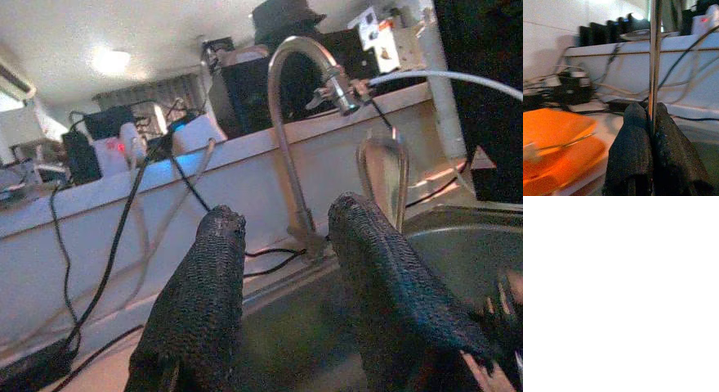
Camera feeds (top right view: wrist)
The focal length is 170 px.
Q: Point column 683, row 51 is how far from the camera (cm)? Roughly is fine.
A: about 44 centimetres
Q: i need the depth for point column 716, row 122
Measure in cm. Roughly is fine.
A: about 41 centimetres
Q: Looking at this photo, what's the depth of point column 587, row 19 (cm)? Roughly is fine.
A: about 91 centimetres
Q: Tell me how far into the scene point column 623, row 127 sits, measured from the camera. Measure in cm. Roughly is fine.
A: about 7 centimetres
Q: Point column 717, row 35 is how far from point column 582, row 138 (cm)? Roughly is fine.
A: about 37 centimetres
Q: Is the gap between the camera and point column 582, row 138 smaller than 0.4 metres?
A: yes
